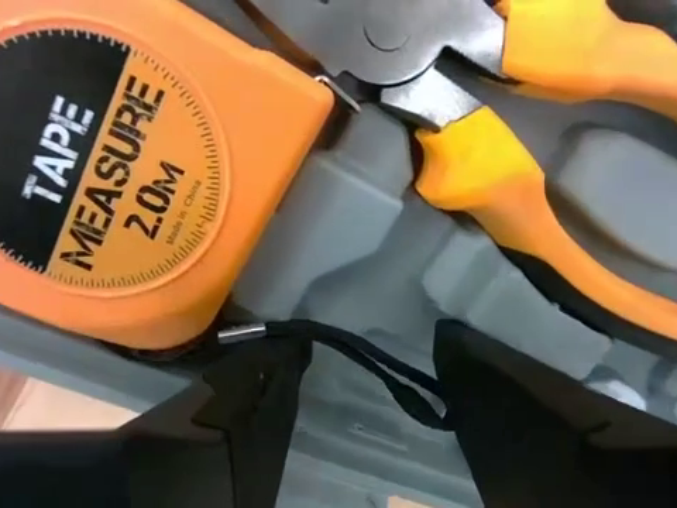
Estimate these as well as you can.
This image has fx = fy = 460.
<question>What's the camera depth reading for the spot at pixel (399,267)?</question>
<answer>3.9 inches</answer>
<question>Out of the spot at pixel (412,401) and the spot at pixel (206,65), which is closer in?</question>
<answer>the spot at pixel (206,65)</answer>
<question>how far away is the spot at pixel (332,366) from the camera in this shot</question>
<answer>4.1 inches</answer>
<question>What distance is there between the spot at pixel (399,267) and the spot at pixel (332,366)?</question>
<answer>1.1 inches</answer>
